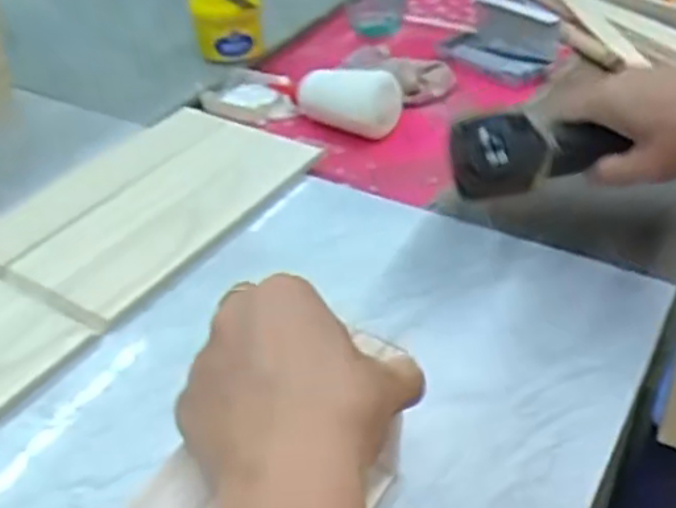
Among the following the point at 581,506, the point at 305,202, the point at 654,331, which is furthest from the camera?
the point at 305,202

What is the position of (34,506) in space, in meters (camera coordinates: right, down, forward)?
(-0.171, 0.142, 0.427)

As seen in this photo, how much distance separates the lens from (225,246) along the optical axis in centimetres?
58.1

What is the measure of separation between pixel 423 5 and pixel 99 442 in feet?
2.505

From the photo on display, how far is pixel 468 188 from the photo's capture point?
0.496 m

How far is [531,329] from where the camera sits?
0.524 meters

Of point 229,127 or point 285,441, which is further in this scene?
point 229,127

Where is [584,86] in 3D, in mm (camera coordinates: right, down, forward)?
(268, -182, 832)

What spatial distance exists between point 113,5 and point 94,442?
72.1cm

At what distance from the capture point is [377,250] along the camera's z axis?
1.906 feet

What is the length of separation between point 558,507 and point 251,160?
0.421 metres

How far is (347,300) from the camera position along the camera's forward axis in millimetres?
544

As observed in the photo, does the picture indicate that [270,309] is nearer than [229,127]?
Yes

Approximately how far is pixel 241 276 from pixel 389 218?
0.440 ft

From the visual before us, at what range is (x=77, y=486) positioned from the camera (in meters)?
0.438

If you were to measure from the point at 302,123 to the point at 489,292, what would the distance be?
1.038 feet

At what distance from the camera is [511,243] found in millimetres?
593

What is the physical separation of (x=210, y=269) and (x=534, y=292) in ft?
0.784

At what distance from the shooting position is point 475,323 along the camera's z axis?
531 millimetres

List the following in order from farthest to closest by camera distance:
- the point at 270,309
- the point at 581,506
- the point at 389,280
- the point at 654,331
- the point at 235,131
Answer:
1. the point at 235,131
2. the point at 389,280
3. the point at 654,331
4. the point at 581,506
5. the point at 270,309

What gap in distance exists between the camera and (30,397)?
0.484 meters

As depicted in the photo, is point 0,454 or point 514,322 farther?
point 514,322

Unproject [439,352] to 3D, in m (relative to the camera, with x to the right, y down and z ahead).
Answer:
(0.068, 0.066, 0.510)
